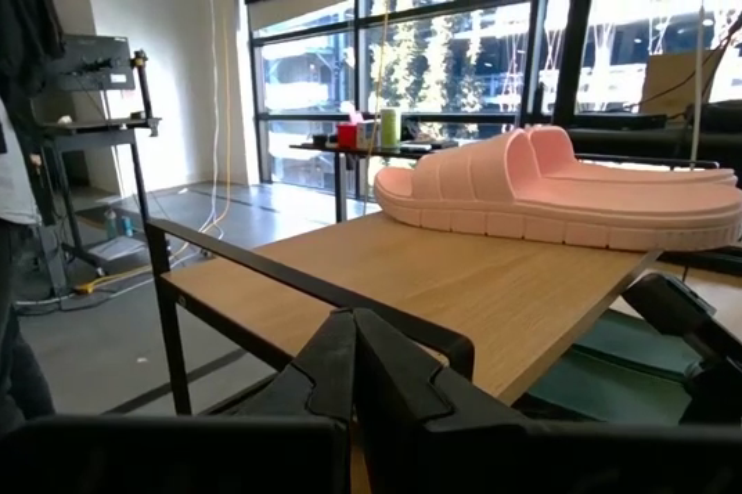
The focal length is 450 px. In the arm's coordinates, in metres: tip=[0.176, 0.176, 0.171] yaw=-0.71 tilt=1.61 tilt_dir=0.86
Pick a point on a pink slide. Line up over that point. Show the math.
Pink slide: at (475, 188)
Where the gripper would land: (351, 480)
Gap right in the image ≈ 0.096 m
Gap up in the image ≈ 0.193 m
Image right, in the arm's axes = (cos(yaw), sin(yaw)) = (cos(-0.71), sin(-0.71)) = (0.758, -0.652)
Image up, in the arm's axes = (-sin(yaw), cos(yaw)) = (0.652, 0.758)
Move = gap right × image right + gap up × image up = 0.096 × (0.758, -0.652) + 0.193 × (0.652, 0.758) = (0.199, 0.084) m
Target = tip + move = (0.176, 0.176) + (0.199, 0.084) = (0.375, 0.260) m
Length of the move = √(0.199² + 0.084²) = 0.216 m
Lined up before moving (within 0.02 m)? 0.216 ≥ 0.02, so no
